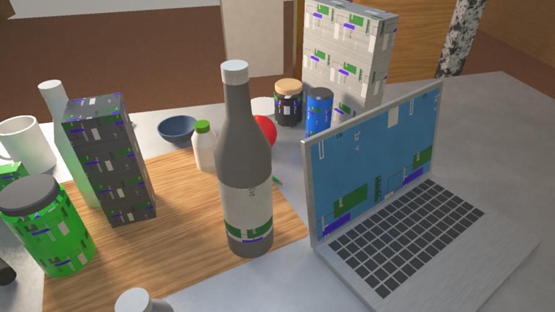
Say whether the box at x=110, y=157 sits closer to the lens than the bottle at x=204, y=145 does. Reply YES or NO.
YES
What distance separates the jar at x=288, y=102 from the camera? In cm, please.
76.3 cm
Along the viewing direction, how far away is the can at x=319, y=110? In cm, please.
66.8 cm
